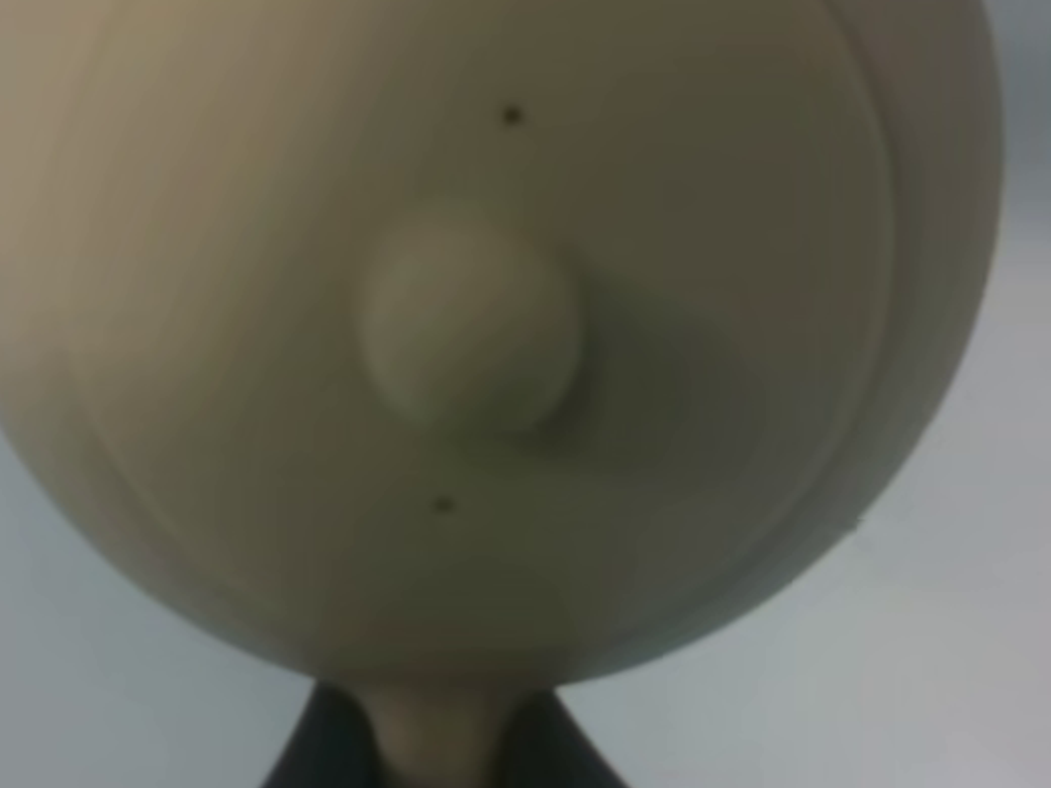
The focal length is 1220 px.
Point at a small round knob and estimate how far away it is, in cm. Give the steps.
Pixel: (473, 318)
Endpoints: (364, 306), (582, 335)
Size in the image = √((582 − 364)² + (335 − 306)²) = 220 px
Real size ≈ 1.5 cm
Depth = focal length × real size ÷ size in the image = 1220 × 1.5 ÷ 220 = 8.3 cm
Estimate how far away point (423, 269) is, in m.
0.08
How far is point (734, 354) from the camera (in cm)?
9.0
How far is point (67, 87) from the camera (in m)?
0.08
